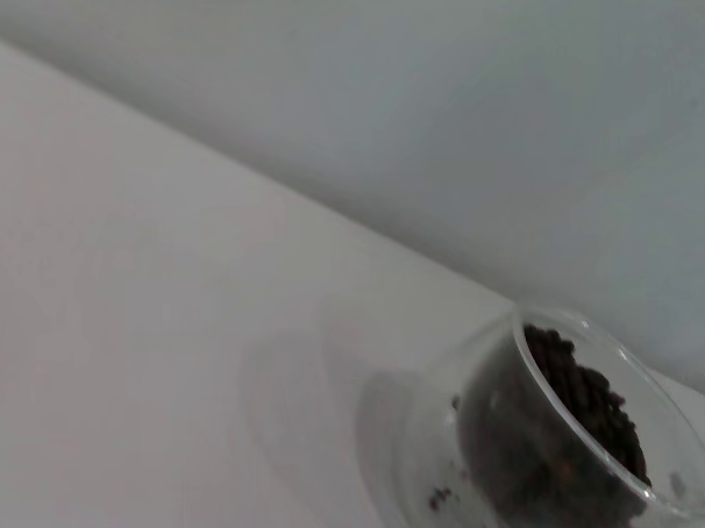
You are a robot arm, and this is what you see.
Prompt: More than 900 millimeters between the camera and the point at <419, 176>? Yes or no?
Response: No

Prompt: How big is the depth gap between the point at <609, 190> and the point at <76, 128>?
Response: Around 134 millimeters, I think.

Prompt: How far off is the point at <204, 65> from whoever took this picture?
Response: That's 348 millimeters.

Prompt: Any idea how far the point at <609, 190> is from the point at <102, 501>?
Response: Estimated: 351 millimeters.

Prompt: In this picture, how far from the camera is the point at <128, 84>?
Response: 348 millimeters from the camera.

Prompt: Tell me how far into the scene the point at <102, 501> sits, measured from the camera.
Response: The point at <102, 501> sits about 188 millimeters away.

